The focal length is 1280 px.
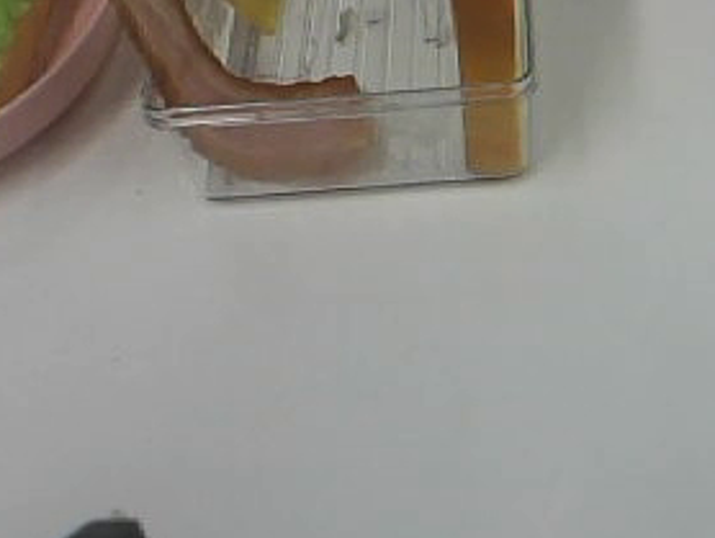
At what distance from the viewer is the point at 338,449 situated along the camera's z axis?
0.40m

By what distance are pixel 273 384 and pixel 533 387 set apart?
8.3cm

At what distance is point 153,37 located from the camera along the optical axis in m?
0.44

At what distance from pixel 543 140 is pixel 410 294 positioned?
0.08 m

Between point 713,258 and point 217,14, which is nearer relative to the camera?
point 713,258

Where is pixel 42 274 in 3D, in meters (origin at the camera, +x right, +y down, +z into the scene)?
(-0.107, 0.002, 0.464)

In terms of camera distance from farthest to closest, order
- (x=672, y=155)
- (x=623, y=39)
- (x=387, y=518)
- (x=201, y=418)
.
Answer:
1. (x=623, y=39)
2. (x=672, y=155)
3. (x=201, y=418)
4. (x=387, y=518)

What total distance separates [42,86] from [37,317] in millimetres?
92

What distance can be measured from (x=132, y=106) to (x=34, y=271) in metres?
0.08

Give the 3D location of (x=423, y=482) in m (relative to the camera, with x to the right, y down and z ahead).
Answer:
(0.019, 0.063, 0.383)

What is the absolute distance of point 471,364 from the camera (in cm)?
40.8

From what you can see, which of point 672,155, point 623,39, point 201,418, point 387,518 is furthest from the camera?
point 623,39

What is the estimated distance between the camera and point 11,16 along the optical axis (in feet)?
1.70

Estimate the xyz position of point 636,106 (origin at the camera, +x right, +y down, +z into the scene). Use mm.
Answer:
(103, -60, 469)

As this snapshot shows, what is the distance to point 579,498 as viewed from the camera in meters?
0.37

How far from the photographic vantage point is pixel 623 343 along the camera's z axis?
0.40 metres

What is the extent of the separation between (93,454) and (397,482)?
96 mm

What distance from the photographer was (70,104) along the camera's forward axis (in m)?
0.52

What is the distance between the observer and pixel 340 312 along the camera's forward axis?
1.413 ft

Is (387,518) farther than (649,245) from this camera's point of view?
No

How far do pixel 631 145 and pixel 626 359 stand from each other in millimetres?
95

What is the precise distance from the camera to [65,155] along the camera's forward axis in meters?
0.50

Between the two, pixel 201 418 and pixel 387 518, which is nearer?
pixel 387 518
